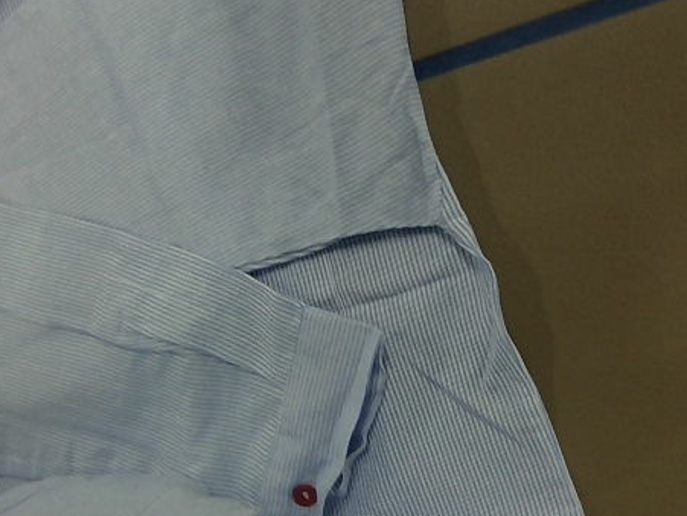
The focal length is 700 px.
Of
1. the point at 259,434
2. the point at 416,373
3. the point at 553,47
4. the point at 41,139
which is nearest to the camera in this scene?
the point at 553,47

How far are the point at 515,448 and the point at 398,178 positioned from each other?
5.55 inches

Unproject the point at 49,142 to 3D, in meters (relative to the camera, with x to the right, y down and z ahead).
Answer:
(-0.165, -0.065, 0.407)

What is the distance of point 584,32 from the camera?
31.4 cm

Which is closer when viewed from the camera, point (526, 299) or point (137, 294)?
point (526, 299)

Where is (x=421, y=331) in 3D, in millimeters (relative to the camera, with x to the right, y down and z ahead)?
(38, 36, 343)

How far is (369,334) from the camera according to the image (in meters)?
0.347

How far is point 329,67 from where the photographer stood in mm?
347

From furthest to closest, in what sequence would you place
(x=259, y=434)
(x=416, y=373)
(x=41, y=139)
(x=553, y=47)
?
(x=41, y=139)
(x=259, y=434)
(x=416, y=373)
(x=553, y=47)

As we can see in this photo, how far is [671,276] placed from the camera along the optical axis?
309 millimetres

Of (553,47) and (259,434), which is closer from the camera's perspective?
(553,47)

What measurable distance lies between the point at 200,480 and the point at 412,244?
0.586 ft

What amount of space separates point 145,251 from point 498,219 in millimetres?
191

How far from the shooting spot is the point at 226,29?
0.367 metres

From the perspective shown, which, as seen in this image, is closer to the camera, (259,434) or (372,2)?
(372,2)

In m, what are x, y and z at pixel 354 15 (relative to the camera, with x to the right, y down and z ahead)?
(0.005, -0.114, 0.339)

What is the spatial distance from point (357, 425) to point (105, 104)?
0.220 m

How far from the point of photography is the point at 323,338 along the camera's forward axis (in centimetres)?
35.5

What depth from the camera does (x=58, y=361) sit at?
1.365 feet

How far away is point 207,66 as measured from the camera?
37.1cm

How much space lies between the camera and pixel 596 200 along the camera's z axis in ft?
1.039

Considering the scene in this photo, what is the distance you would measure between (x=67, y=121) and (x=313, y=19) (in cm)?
15.3

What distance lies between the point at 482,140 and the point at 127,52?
0.643ft
